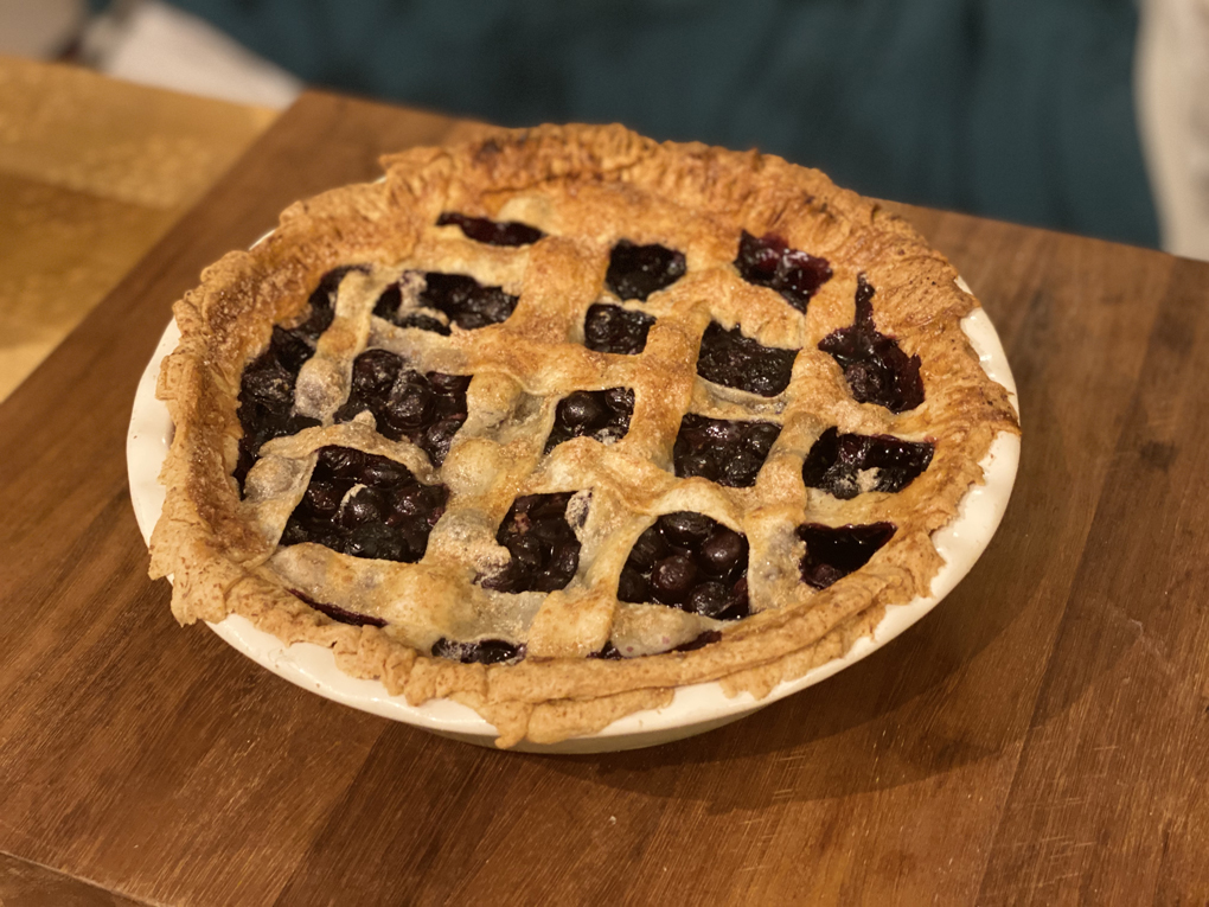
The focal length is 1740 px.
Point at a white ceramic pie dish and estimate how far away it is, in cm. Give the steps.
Location: (633, 727)
Edges: (144, 534), (972, 563)
Size in the image = sqrt((972 - 144)^2 + (563 - 534)^2) = 829 px
Physical size: about 23.5 cm
Distance = focal length * physical size / size in the image = 1740 * 23.5 / 829 = 49.3 cm
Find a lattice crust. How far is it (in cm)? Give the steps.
Location: (526, 406)
Edges: (164, 472), (998, 387)
Size in the image = sqrt((998 - 164)^2 + (472 - 387)^2) = 838 px
Physical size: about 26.6 cm
Distance = focal length * physical size / size in the image = 1740 * 26.6 / 838 = 55.2 cm
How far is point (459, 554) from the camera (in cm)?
51.9
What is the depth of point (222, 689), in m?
0.550
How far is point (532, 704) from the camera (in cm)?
48.1
